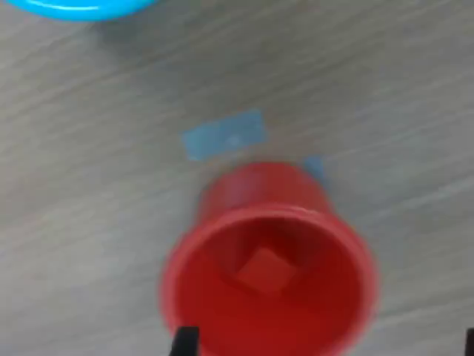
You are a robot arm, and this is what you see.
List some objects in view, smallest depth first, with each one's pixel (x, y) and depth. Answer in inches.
1. red cup: [266, 265], 9.5 in
2. blue tape: [239, 131], 9.6 in
3. blue tape: [313, 165], 9.9 in

